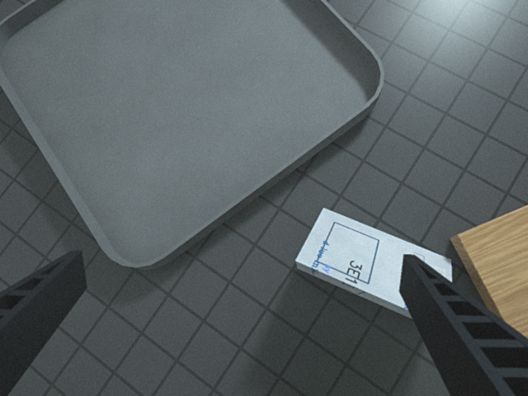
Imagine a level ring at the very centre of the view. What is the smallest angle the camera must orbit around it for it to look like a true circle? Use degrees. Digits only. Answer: 15
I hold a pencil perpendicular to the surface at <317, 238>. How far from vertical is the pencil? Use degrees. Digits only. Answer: 48
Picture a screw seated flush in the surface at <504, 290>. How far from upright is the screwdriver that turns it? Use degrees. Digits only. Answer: 0
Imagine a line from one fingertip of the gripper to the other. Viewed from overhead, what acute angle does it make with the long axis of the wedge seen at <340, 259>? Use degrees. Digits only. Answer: 23
